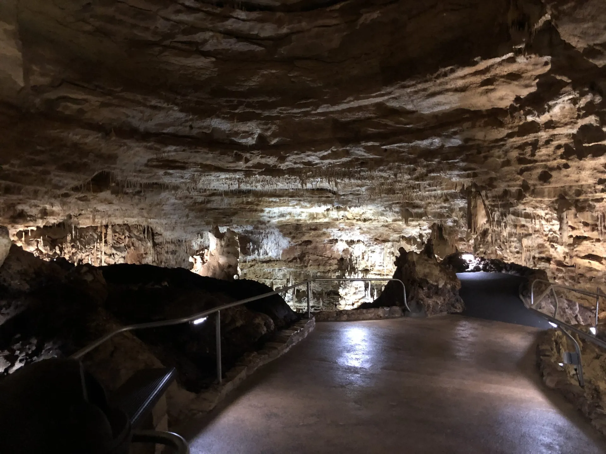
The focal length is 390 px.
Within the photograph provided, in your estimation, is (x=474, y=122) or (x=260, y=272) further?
(x=260, y=272)

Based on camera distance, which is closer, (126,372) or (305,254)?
(126,372)

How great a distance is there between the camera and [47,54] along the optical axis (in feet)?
22.4

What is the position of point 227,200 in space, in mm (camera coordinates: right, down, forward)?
(-2973, -1024, 15234)

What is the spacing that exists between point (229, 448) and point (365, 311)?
599 centimetres

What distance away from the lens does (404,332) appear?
744cm

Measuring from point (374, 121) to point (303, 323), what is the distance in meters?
4.70

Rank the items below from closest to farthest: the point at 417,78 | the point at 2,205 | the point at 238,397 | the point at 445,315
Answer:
the point at 238,397
the point at 417,78
the point at 445,315
the point at 2,205

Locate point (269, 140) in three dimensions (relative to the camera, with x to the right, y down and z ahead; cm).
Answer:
(-85, -217, 967)

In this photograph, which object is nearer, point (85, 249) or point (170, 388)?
point (170, 388)

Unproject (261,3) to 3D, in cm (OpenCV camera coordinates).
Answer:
(-74, -399, 692)

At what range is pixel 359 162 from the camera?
34.4 feet

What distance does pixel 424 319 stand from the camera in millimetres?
8867

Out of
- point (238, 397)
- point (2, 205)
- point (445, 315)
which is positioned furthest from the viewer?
point (2, 205)

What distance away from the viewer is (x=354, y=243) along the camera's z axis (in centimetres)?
2156

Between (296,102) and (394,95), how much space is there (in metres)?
2.05

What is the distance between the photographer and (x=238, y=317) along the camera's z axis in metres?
6.54

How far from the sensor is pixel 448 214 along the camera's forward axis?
16172mm

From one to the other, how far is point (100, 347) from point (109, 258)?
18.3 meters

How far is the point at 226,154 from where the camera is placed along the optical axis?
396 inches

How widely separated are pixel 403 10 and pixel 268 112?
3401 mm

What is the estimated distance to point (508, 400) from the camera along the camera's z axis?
4277 mm

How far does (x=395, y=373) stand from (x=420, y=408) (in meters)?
1.07
